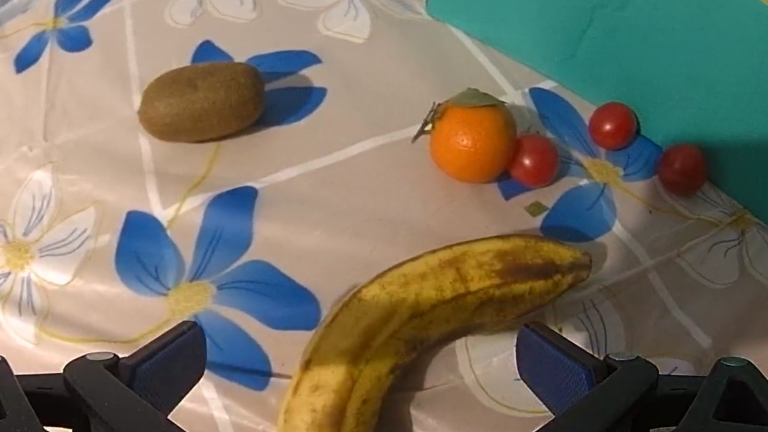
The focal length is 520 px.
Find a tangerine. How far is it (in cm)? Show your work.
Position in the image: (473, 141)
Edge pixels: (430, 140), (516, 140)
Apparent size = 516 − 430 = 86 px
Physical size ≈ 3.8 cm
Distance from the camera = focal length × physical size / apparent size = 520 × 3.8 / 86 = 23.0 cm
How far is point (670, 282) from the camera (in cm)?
20.8
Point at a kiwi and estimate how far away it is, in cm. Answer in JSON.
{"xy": [206, 101], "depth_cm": 24.0}
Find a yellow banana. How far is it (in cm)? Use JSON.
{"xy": [477, 286], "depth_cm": 18.1}
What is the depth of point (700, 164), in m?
0.22
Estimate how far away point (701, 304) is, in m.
0.20
